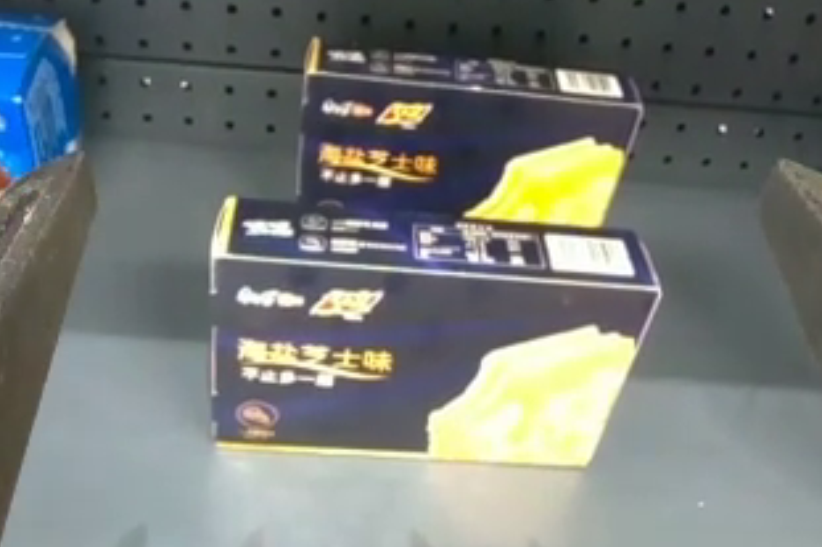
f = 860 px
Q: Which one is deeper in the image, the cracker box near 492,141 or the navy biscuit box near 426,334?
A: The cracker box
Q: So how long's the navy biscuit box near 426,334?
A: Around 0.158 m
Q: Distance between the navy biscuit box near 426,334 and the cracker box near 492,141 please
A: Around 0.132 m
